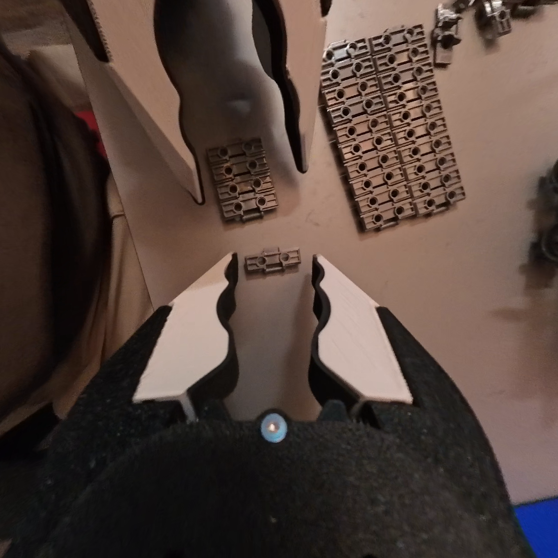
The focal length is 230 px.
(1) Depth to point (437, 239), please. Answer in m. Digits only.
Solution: 0.173
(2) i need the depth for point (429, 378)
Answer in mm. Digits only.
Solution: 67
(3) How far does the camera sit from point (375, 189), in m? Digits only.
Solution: 0.161
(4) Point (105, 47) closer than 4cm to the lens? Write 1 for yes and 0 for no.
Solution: 0
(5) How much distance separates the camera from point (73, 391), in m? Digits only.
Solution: 0.245
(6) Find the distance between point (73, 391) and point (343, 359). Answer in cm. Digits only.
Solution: 30.6
